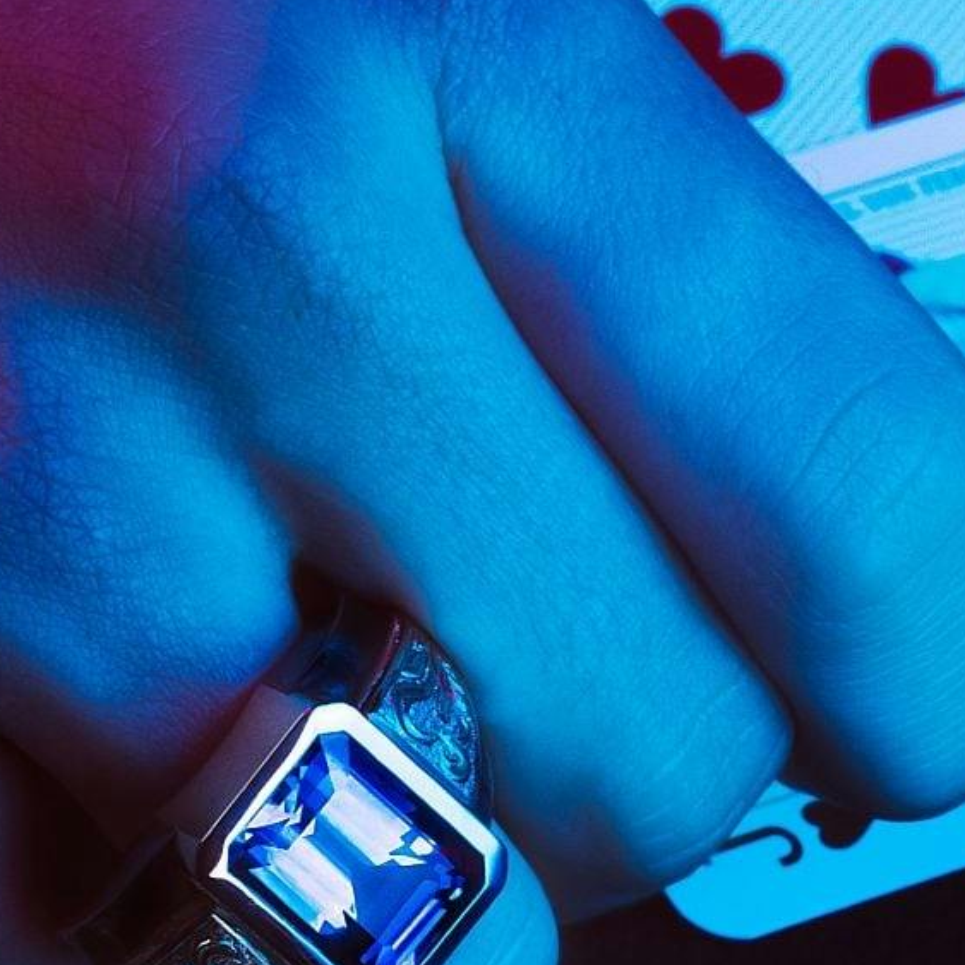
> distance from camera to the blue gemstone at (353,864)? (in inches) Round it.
6
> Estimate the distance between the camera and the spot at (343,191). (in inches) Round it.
6
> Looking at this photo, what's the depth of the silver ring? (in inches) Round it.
6
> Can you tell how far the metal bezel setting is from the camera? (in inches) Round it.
5
